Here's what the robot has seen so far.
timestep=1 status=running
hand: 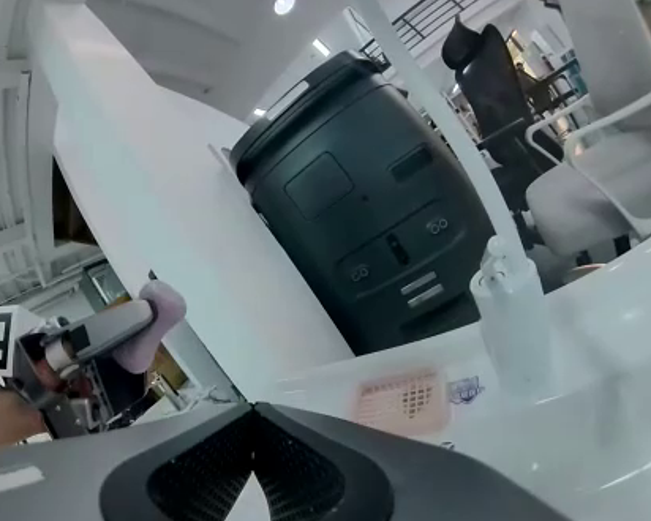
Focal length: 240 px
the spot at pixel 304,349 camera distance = 0.53m
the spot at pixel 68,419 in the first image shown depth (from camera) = 0.09m
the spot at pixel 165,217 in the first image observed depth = 0.43m
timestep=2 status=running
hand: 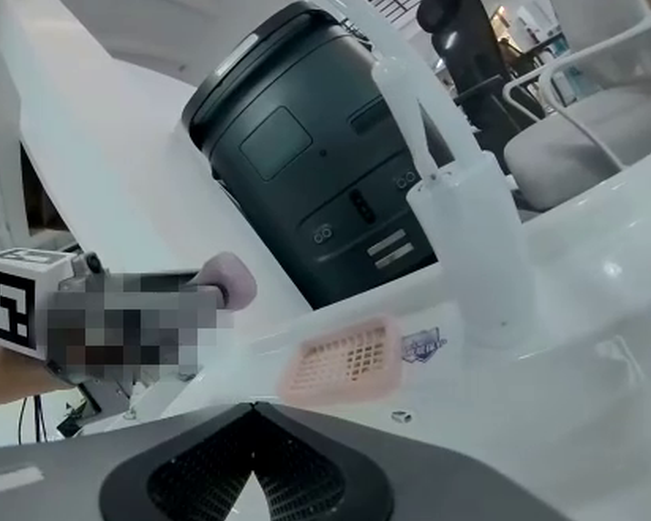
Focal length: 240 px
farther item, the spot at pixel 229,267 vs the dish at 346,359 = the dish at 346,359
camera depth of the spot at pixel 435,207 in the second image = 0.13m
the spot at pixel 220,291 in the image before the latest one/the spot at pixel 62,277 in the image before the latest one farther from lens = the spot at pixel 62,277 in the image before the latest one
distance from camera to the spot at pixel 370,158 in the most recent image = 0.55m
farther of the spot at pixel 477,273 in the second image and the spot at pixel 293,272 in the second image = the spot at pixel 293,272 in the second image
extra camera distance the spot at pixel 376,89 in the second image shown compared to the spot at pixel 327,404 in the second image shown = 0.32m
